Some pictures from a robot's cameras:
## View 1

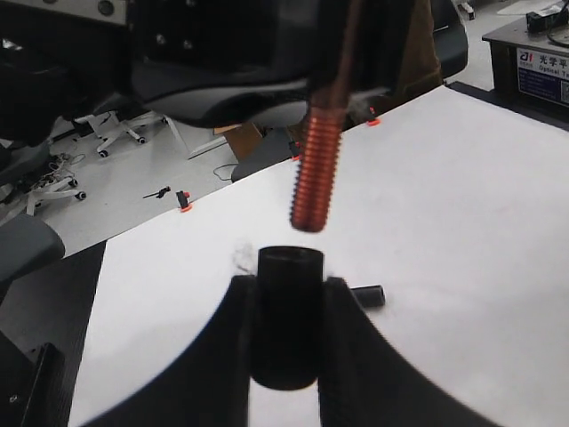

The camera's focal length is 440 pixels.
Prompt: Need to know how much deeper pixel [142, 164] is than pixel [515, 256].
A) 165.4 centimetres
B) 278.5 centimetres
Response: B

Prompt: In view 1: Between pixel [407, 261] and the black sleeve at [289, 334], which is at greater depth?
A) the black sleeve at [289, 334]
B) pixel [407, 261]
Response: B

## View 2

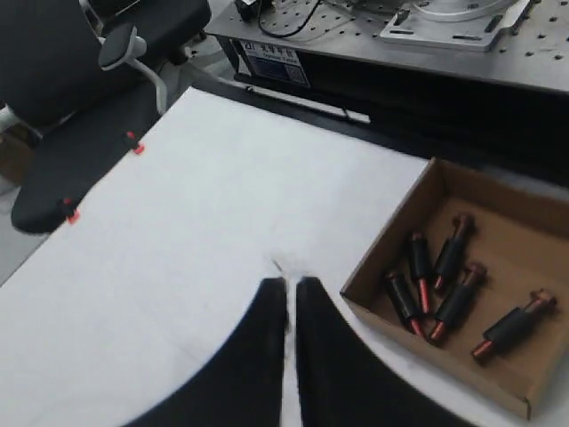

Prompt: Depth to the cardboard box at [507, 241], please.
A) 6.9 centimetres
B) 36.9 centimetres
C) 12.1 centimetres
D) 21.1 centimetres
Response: B

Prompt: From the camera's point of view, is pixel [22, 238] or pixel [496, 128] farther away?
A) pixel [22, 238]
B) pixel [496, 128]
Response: A

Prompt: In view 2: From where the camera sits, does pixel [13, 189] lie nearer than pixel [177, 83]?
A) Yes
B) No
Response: B

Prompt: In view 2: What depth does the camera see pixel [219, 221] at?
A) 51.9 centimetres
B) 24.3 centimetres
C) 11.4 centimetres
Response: A

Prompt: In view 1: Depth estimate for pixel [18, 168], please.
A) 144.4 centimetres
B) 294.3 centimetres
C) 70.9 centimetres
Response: B

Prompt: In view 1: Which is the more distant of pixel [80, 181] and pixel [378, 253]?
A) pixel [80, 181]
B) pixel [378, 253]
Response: A

